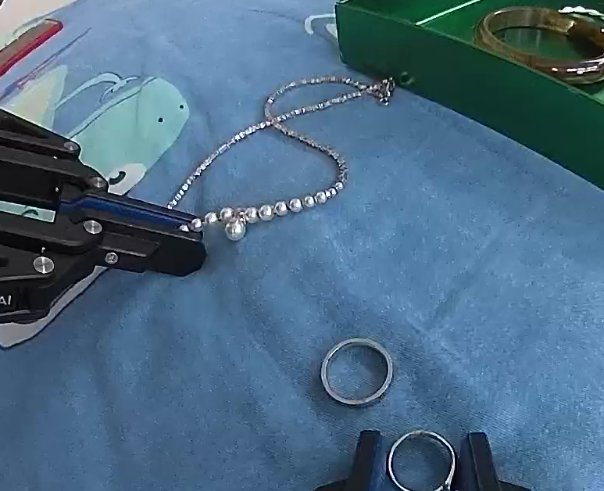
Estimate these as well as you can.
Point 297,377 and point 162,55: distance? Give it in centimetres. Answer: 26.5 cm
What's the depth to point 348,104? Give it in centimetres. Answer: 21.7 cm
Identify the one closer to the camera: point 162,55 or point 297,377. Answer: Point 297,377
